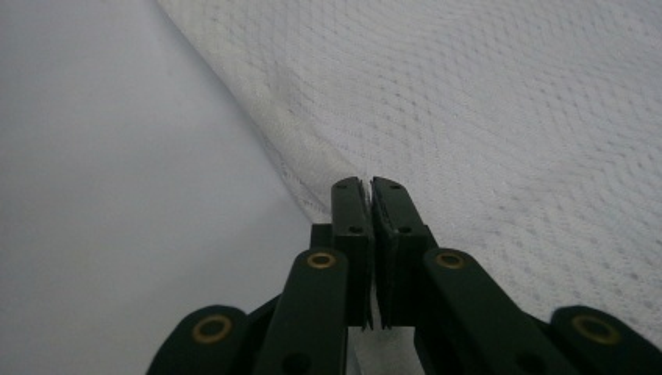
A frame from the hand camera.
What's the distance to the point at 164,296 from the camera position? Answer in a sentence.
It's about 10 cm away.
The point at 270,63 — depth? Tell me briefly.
Estimated at 15 cm.
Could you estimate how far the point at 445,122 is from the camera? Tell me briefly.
Approximately 14 cm.
